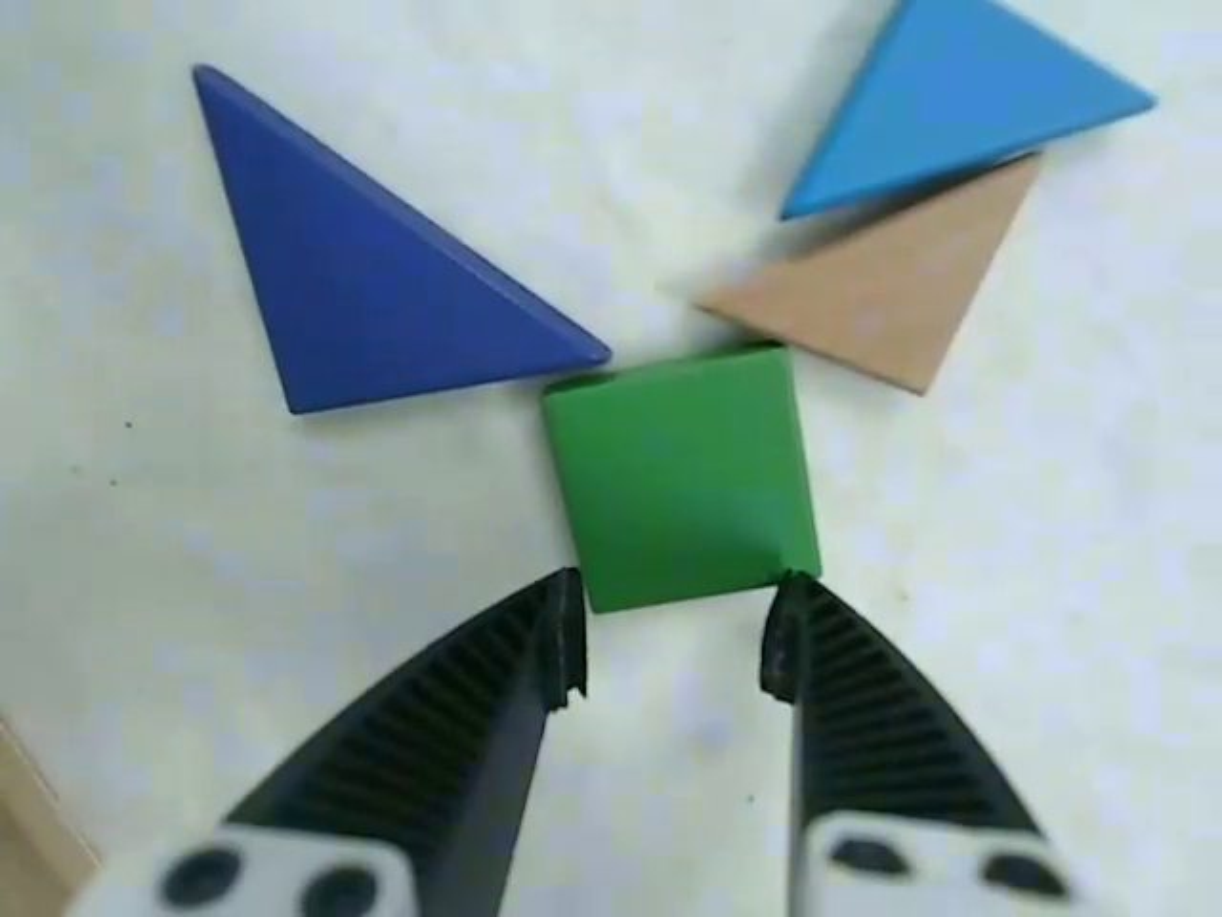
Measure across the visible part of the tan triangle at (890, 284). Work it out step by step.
Physical size ≈ 2.3 cm
Opposite edges: (865, 224), (932, 380)
Apparent size = √((932 − 865)² + (380 − 224)²) = 170 px
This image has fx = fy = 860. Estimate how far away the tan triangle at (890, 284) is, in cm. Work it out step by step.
Depth = focal length × physical size ÷ apparent size = 860 × 2.3 ÷ 170 = 11.6 cm
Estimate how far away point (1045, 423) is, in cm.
12.5
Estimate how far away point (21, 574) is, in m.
0.146
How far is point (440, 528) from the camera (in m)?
0.138
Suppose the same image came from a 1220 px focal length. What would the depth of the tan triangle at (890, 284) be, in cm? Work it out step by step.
Depth = focal length × physical size ÷ apparent size = 1220 × 2.3 ÷ 170 = 16.5 cm
